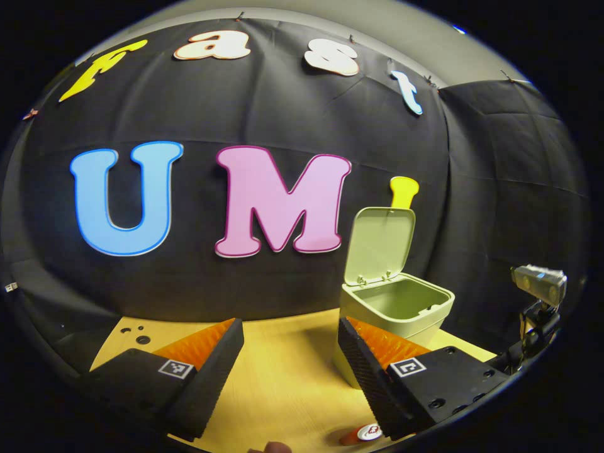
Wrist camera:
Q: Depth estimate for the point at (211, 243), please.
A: 46.4 centimetres
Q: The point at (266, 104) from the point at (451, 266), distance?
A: 104.8 centimetres
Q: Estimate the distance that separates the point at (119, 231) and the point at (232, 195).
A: 31.9 centimetres
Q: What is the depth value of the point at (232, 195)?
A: 45.3 centimetres
